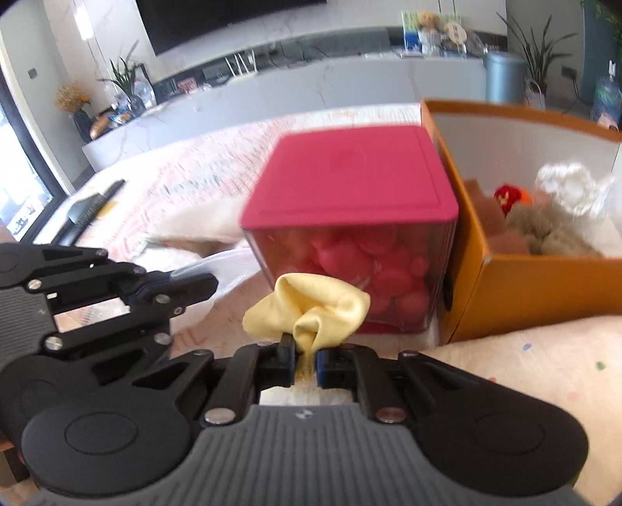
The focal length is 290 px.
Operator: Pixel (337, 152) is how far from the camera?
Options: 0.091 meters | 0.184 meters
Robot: 0.184 meters
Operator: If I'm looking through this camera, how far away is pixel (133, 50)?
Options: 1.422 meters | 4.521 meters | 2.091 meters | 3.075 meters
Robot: 1.422 meters
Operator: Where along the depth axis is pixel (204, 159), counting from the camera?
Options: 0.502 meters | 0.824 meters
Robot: 0.502 meters
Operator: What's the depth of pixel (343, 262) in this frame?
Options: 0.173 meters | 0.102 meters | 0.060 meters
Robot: 0.173 meters
